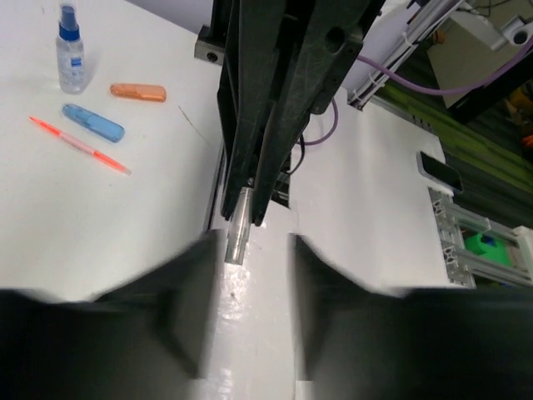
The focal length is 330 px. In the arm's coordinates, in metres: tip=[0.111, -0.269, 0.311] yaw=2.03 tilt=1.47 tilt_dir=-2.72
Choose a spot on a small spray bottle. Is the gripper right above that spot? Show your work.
Small spray bottle: at (71, 62)
Spot straight below the gripper: (152, 345)
Offset right in the picture: about -0.182 m
Offset up in the picture: about 0.324 m
Picture right, in the arm's axes = (cos(yaw), sin(yaw)) = (cos(2.03), sin(2.03)) = (-0.443, 0.896)
Picture up, in the arm's axes = (-sin(yaw), cos(yaw)) = (-0.896, -0.443)
Move = offset right * picture right + offset up * picture up = -0.182 * (-0.443, 0.896) + 0.324 * (-0.896, -0.443) = (-0.210, -0.307) m
Target = tip + move = (0.111, -0.269) + (-0.210, -0.307) = (-0.099, -0.576) m
Distance to move = sqrt((-0.210)^2 + (-0.307)^2) = 0.372 m
Lined up (within 0.02 m)? 0.372 >= 0.02, so no
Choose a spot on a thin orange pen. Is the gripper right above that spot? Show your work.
Thin orange pen: at (69, 139)
Spot straight below the gripper: (152, 345)
Offset right in the picture: about -0.161 m
Offset up in the picture: about 0.245 m
Picture right, in the arm's axes = (cos(yaw), sin(yaw)) = (cos(2.03), sin(2.03)) = (-0.443, 0.896)
Picture up, in the arm's axes = (-sin(yaw), cos(yaw)) = (-0.896, -0.443)
Move = offset right * picture right + offset up * picture up = -0.161 * (-0.443, 0.896) + 0.245 * (-0.896, -0.443) = (-0.148, -0.253) m
Target = tip + move = (0.111, -0.269) + (-0.148, -0.253) = (-0.037, -0.522) m
Distance to move = sqrt((-0.148)^2 + (-0.253)^2) = 0.293 m
Lined up (within 0.02 m)? 0.293 >= 0.02, so no
